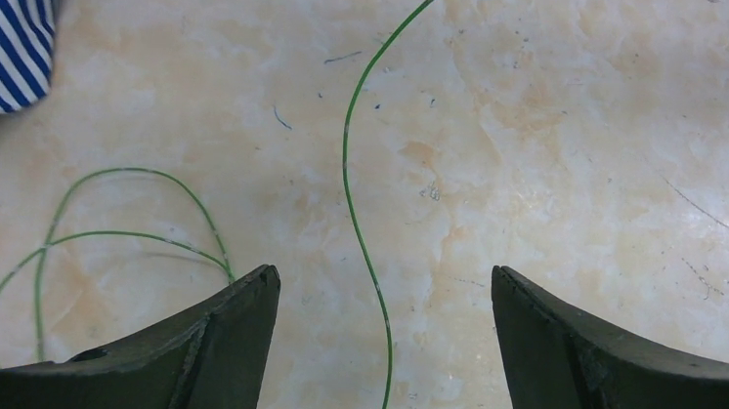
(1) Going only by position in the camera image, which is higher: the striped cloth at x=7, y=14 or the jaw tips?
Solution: the striped cloth at x=7, y=14
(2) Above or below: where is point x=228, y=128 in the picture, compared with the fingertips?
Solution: above
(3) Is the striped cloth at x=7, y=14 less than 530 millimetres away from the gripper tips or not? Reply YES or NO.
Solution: YES
